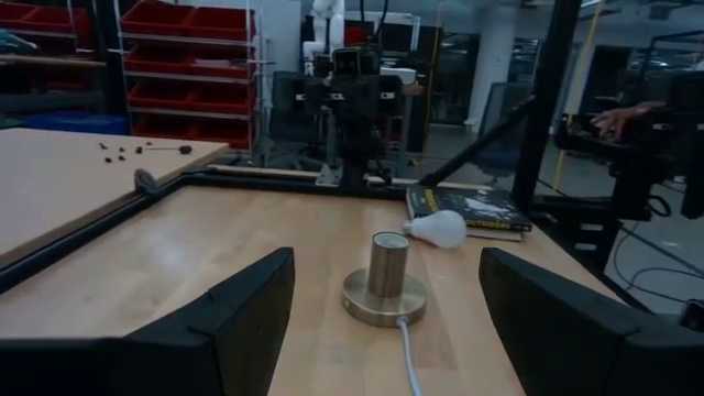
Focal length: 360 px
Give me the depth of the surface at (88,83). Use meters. 2.95 m
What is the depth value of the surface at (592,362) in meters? 0.06 m
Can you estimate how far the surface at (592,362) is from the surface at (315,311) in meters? 0.33 m
